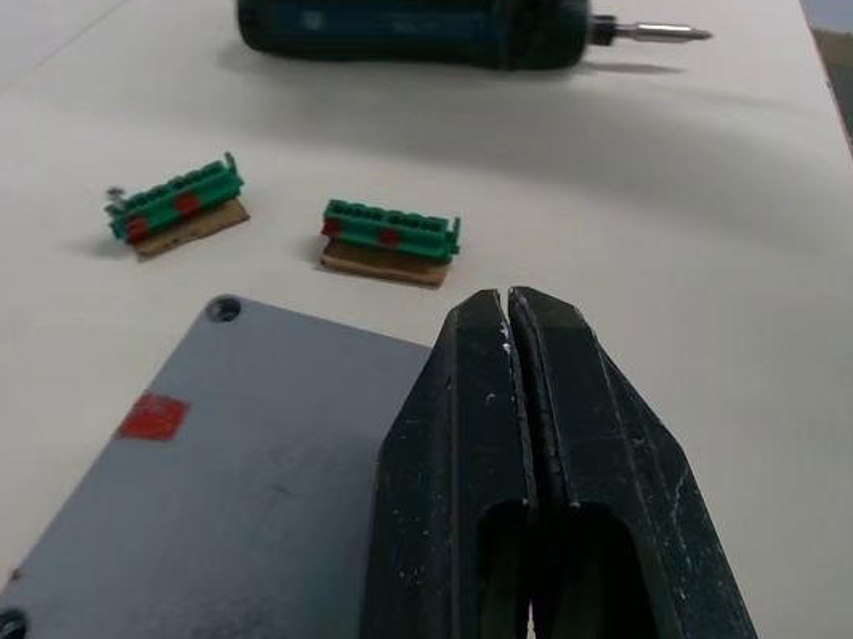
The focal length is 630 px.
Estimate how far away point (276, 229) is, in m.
0.23
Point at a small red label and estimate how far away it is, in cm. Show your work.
Position in the image: (153, 420)
Edge pixels: (127, 415), (181, 419)
Span in pixels = sqrt((181 - 127)^2 + (419 - 415)^2) = 54 px
True span: about 1.1 cm
Distance = focal length * true span / span in pixels = 630 * 1.1 / 54 = 12.8 cm
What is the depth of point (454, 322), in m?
0.08
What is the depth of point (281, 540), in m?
0.10
